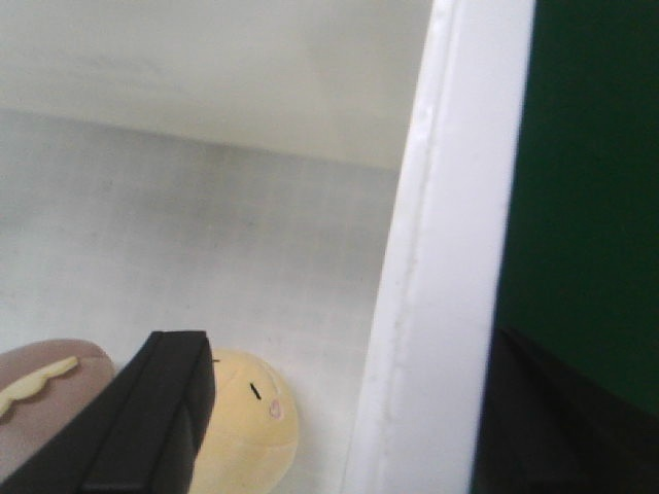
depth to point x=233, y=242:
0.320m
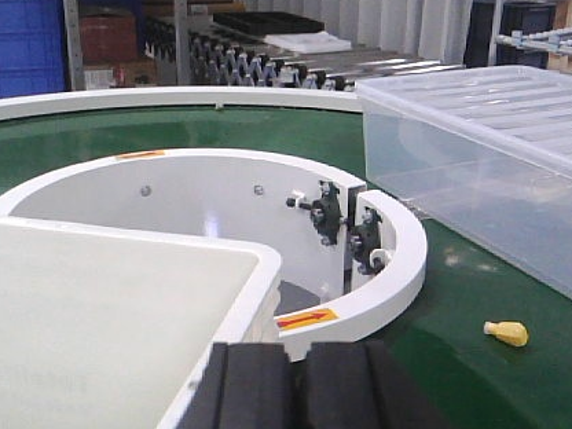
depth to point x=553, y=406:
0.634m
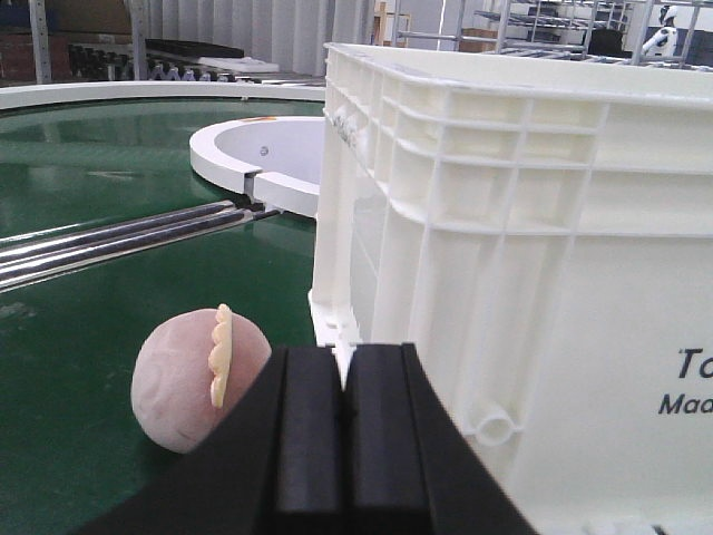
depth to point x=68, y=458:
0.310m
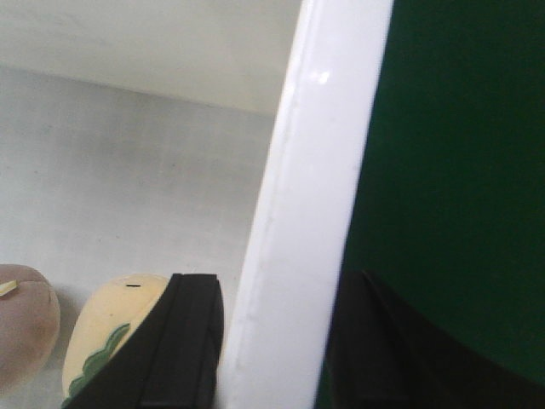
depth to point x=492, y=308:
0.331m
